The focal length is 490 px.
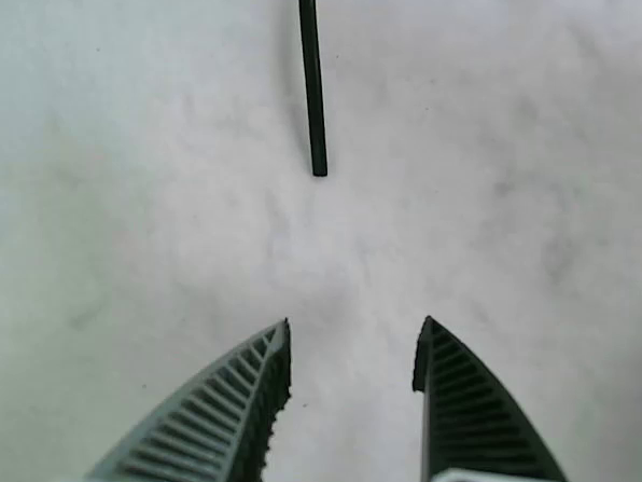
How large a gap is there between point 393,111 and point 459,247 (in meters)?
0.049

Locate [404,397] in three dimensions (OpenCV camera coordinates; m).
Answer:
(0.026, 0.049, 0.154)

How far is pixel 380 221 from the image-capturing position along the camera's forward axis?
0.521 ft

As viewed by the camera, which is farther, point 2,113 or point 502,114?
point 2,113

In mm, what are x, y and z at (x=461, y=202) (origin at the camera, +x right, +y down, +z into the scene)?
(45, -12, 155)

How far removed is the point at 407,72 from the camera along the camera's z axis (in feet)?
0.526

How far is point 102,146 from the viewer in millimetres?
179

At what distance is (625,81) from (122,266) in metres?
0.175

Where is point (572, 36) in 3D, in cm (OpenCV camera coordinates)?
(7.8, -6.3, 15.2)

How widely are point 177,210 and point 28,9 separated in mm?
102

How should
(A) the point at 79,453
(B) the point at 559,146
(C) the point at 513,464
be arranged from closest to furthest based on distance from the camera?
1. (C) the point at 513,464
2. (B) the point at 559,146
3. (A) the point at 79,453

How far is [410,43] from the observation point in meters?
0.161

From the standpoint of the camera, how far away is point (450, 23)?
0.521 feet

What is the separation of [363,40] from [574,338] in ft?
0.378

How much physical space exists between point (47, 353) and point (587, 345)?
18.2cm

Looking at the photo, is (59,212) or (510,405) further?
(59,212)

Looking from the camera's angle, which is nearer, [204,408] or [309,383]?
[204,408]

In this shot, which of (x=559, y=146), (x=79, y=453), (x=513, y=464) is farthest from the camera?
(x=79, y=453)

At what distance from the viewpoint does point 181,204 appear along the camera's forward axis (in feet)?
0.564

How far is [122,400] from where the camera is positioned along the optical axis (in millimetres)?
171

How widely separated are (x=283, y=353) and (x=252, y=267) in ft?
0.184

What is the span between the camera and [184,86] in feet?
0.573

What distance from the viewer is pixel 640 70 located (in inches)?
5.80
